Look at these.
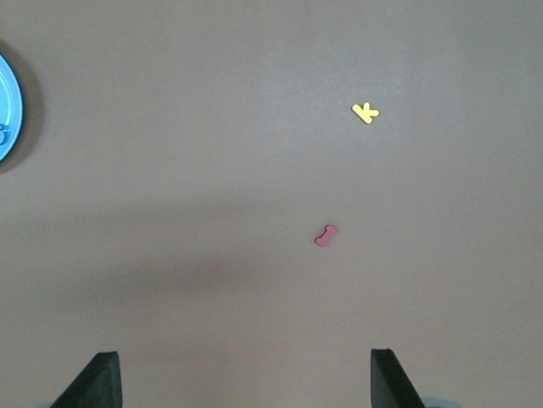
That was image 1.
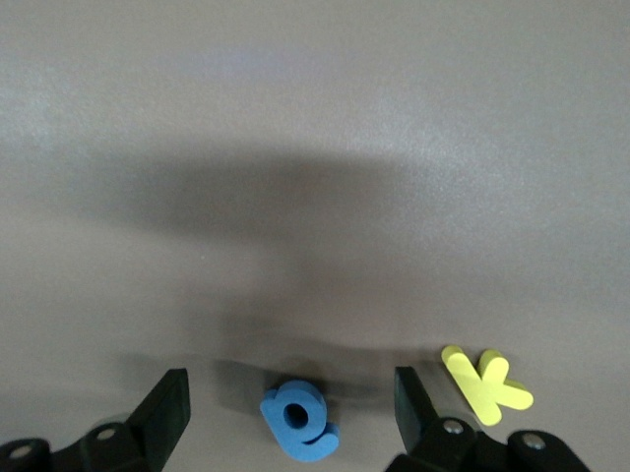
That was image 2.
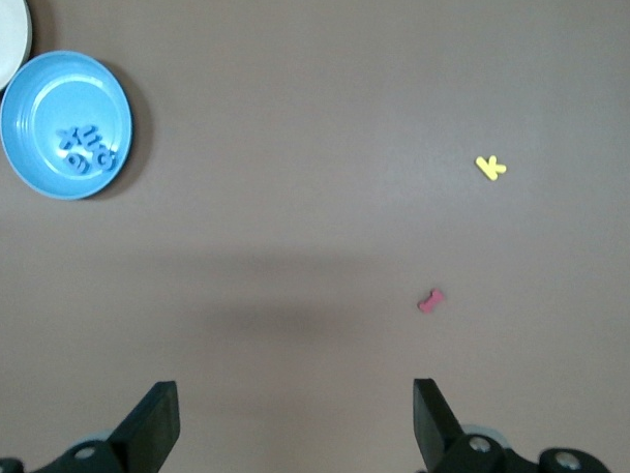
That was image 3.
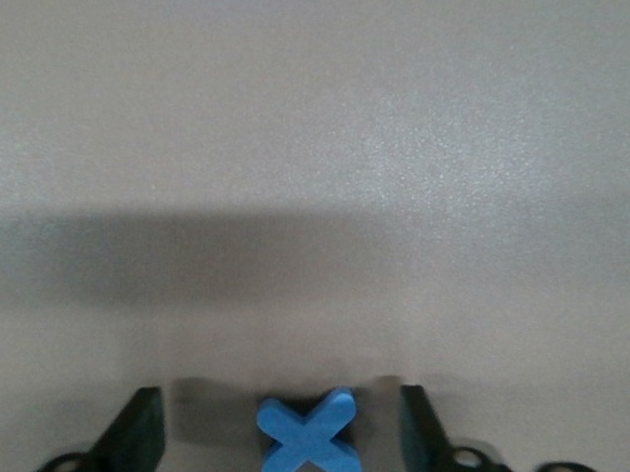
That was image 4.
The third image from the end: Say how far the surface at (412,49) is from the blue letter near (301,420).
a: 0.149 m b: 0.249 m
a: 0.149 m

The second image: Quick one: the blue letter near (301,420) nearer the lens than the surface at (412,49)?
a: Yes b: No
b: No

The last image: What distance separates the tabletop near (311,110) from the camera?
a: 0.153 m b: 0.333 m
a: 0.153 m

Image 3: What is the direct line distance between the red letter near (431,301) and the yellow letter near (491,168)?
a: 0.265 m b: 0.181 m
b: 0.181 m

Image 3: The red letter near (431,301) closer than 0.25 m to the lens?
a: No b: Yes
a: No

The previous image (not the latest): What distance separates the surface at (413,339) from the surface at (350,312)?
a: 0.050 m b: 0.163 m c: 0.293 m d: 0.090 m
d: 0.090 m

